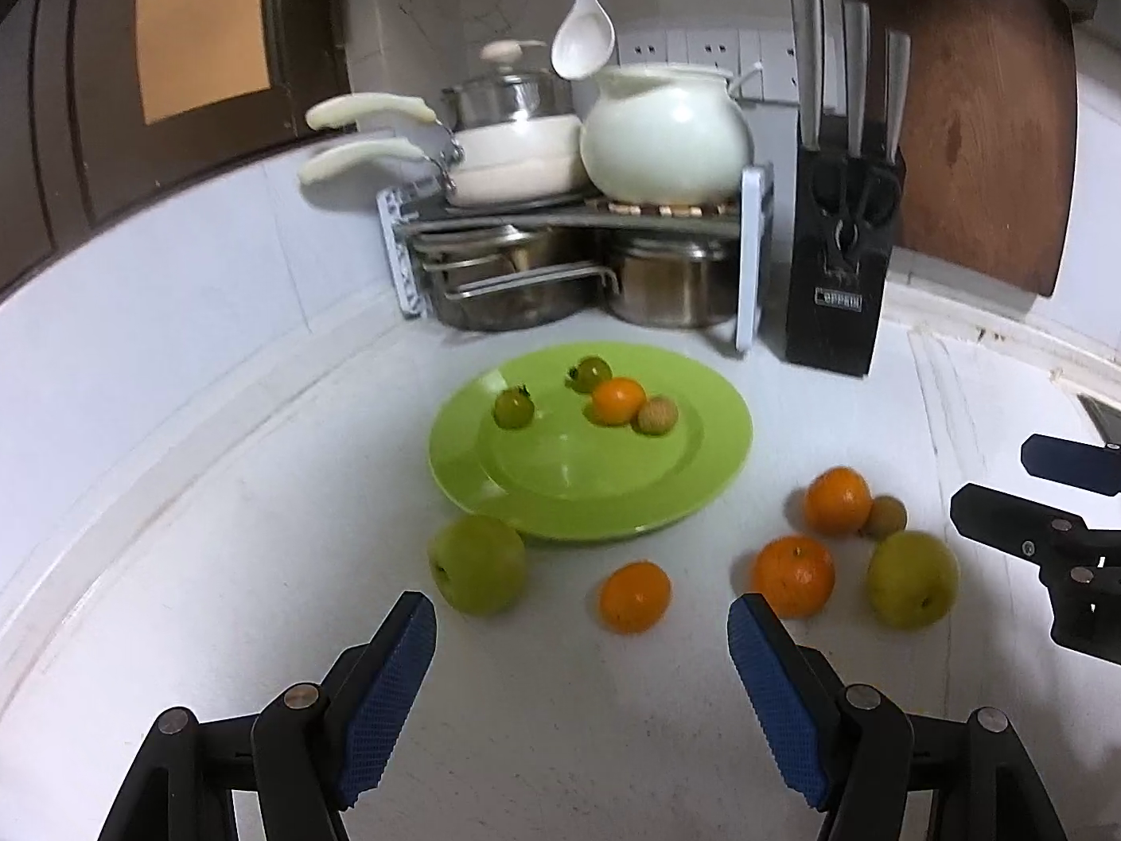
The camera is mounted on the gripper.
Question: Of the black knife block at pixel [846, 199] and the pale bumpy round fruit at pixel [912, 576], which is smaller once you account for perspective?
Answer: the pale bumpy round fruit

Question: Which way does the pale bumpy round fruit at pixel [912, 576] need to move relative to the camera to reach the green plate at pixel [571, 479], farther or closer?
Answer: farther

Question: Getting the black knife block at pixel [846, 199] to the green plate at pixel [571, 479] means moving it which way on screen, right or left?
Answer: left

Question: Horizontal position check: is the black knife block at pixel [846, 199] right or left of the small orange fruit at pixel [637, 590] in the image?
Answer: right

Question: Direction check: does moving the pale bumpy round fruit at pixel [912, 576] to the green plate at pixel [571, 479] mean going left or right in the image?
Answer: left

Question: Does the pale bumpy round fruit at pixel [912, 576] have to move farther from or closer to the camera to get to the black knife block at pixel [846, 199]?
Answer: farther

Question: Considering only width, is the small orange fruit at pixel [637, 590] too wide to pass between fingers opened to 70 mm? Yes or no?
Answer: no

